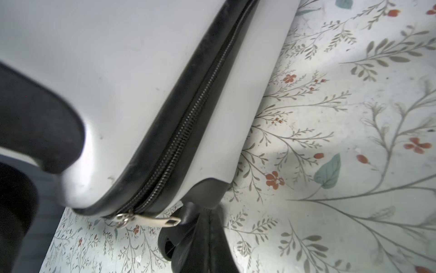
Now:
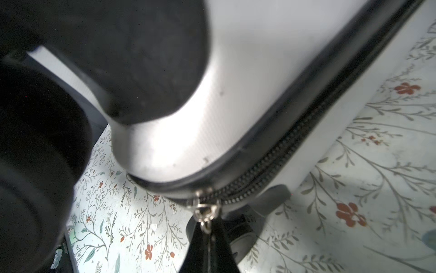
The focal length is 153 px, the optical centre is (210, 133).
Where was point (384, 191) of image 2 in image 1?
[289, 154]
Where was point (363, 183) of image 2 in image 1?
[277, 154]
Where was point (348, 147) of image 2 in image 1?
[265, 131]
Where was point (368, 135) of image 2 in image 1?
[275, 118]
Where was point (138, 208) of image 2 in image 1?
[121, 247]
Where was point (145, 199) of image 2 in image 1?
[127, 236]
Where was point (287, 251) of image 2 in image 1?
[242, 227]
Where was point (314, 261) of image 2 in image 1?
[259, 226]
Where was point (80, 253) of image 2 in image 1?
out of view
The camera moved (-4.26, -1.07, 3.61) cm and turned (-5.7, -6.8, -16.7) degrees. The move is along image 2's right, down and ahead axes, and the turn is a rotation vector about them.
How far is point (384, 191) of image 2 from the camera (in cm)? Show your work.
Match in image 1: (289, 154)
Lens distortion: small
Without the rotation = (289, 154) rotated by (5.7, 6.8, 16.7) degrees = (304, 165)
Parallax in x = 304 - 384 = -80 px
Pixels from centre = 304 - 210 = 94 px
Depth = (focal length * move right - pixels from centre * move ahead) / parallax = (153 * (-4.26) - 94 * 3.61) / (-80) = (-651.78 - 339.34) / (-80) = -991.12 / (-80) = 12.4 cm
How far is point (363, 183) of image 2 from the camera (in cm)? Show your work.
Match in image 1: (277, 154)
Lens distortion: small
Without the rotation = (277, 154) rotated by (5.7, 6.8, 16.7) degrees = (291, 161)
Parallax in x = 291 - 363 = -72 px
Pixels from centre = 291 - 210 = 81 px
Depth = (focal length * move right - pixels from centre * move ahead) / parallax = (153 * (-4.26) - 81 * 3.61) / (-72) = (-651.78 - 292.41) / (-72) = -944.19 / (-72) = 13.1 cm
